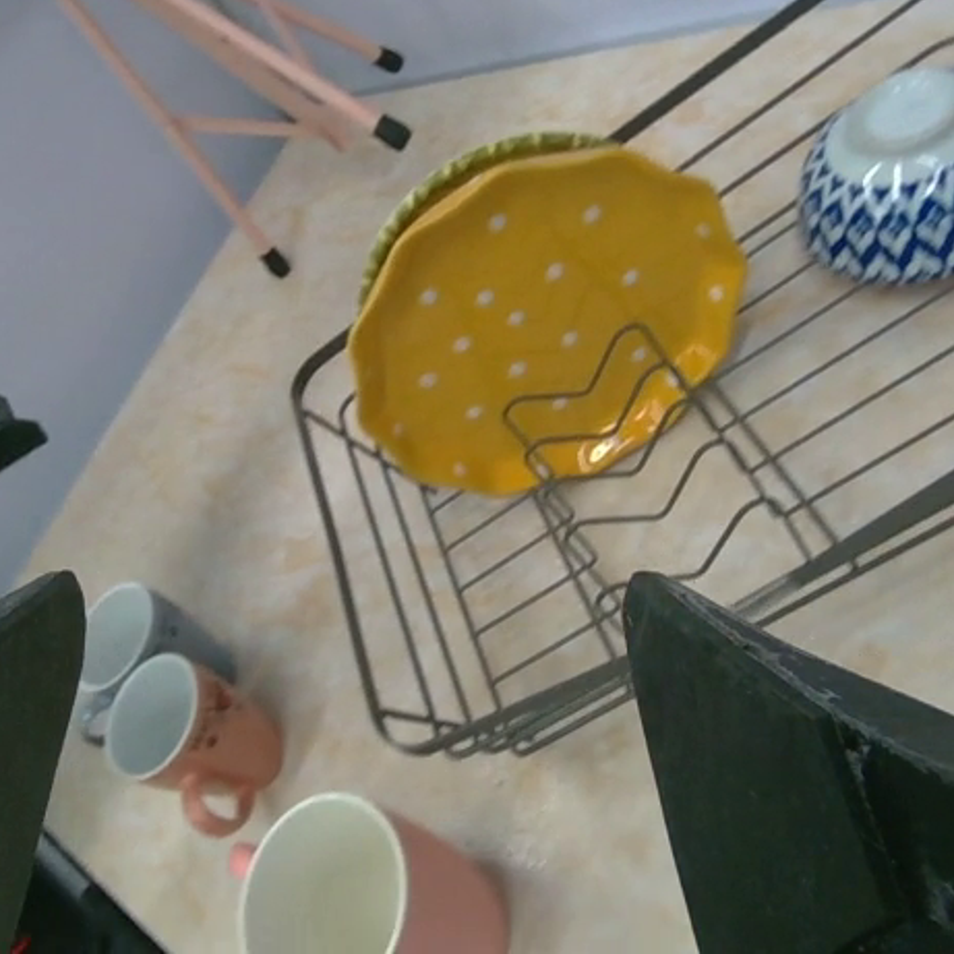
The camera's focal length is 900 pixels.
Let's figure out how wide the yellow ribbed plate is.
Just about 191 millimeters.

In this picture, how far from the camera is the pink mug located at x=363, y=886?
Roughly 395 millimeters from the viewpoint.

How far apart are the yellow ribbed plate located at x=576, y=245 and the patterned bowl located at x=936, y=162 in real space, point to point?
Somewhere around 164 millimeters.

What distance separates the dish rack located at x=820, y=462 from the pink mug located at x=363, y=886?
It's about 292 millimeters.

